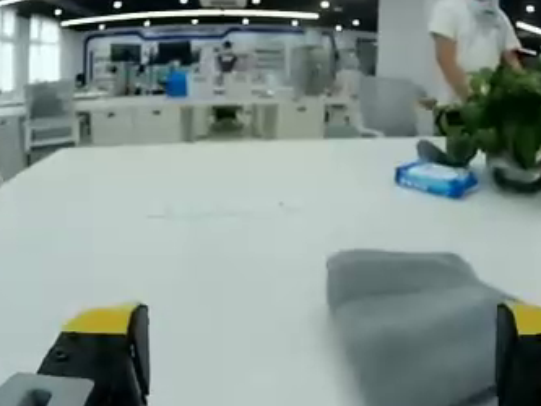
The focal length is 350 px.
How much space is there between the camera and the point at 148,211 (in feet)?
1.93

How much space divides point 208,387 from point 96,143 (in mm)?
2710

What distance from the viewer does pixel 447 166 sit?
719mm

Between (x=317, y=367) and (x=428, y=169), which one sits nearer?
(x=317, y=367)

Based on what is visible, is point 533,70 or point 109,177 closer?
point 533,70

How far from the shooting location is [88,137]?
2.52m

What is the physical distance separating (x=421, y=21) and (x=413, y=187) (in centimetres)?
330.1

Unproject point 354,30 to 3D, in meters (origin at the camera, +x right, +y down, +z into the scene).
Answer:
(1.418, -2.991, 5.307)

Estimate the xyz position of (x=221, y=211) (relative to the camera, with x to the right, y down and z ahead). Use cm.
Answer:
(-8.5, 1.6, 59.7)

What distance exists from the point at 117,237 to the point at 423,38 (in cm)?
365.8

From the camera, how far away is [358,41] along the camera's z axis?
5.36 metres

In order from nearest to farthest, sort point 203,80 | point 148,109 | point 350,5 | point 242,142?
point 242,142, point 148,109, point 203,80, point 350,5

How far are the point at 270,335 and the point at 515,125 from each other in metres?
0.62

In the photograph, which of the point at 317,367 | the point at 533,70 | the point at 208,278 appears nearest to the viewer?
the point at 317,367

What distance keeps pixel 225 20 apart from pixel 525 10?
17.282 ft

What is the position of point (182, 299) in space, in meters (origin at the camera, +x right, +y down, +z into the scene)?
(-0.097, 0.106, 0.359)

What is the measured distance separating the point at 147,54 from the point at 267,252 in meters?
5.91

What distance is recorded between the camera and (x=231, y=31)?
17.621ft

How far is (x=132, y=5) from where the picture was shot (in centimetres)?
501.8

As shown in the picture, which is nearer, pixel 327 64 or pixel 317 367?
pixel 317 367

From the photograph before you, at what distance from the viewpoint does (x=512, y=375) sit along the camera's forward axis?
0.07 m

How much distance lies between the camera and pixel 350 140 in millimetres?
1205

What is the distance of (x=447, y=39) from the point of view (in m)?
1.43
